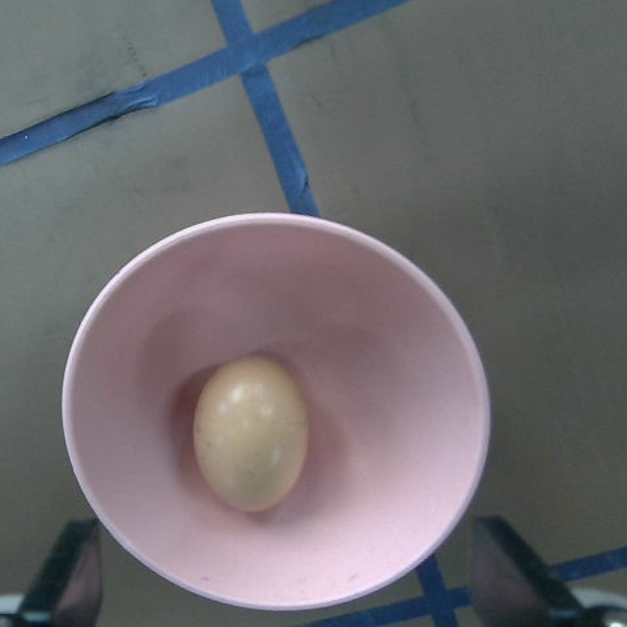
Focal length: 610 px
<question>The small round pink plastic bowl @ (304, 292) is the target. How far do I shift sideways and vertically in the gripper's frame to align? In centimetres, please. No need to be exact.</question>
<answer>1 cm to the right; 6 cm up</answer>
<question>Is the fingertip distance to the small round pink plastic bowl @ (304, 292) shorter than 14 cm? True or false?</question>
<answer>true</answer>
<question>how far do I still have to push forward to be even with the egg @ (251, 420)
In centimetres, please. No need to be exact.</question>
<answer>6 cm</answer>
